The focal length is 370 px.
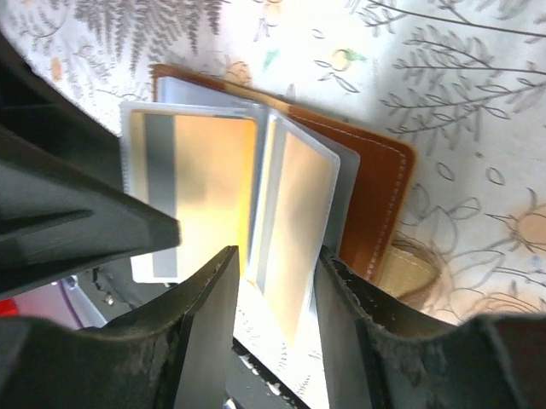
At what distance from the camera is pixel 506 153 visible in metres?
0.113

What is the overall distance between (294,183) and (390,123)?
44 millimetres

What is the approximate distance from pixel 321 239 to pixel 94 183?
0.086m

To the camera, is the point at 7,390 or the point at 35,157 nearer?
the point at 7,390

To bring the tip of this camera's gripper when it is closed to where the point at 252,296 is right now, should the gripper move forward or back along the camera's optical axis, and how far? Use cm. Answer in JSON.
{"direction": "forward", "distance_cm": 6.6}

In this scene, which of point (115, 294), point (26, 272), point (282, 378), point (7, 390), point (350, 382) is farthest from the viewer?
point (115, 294)

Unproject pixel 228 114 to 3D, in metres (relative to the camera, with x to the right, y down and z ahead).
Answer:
(-0.020, -0.040, 0.165)

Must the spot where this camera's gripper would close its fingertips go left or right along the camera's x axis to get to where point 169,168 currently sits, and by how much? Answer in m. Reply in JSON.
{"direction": "left", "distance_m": 0.047}

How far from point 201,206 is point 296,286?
0.059m

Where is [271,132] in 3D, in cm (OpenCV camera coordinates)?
(-0.1, -3.3, 16.7)

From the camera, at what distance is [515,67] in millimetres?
106

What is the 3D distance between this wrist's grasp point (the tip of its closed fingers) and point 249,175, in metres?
0.047

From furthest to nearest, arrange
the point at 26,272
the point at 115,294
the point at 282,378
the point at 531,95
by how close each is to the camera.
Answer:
the point at 115,294
the point at 282,378
the point at 26,272
the point at 531,95

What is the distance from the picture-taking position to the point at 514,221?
0.116 meters

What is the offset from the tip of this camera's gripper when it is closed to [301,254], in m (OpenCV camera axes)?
(0.011, 0.001, 0.005)

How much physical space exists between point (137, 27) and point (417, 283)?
209mm

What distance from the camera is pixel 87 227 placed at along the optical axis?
13.9 centimetres

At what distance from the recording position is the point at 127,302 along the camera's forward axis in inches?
13.18

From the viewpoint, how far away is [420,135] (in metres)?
0.129

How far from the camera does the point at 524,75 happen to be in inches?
4.13

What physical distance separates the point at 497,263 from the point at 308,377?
0.123 m

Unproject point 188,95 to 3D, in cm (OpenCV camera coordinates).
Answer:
(-4.3, -5.6, 19.0)

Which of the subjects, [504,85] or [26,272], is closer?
[504,85]

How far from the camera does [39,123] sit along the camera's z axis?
5.95 inches

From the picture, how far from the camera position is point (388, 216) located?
143 mm

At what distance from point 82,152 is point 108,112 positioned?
0.412ft

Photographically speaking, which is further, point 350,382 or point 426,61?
point 426,61
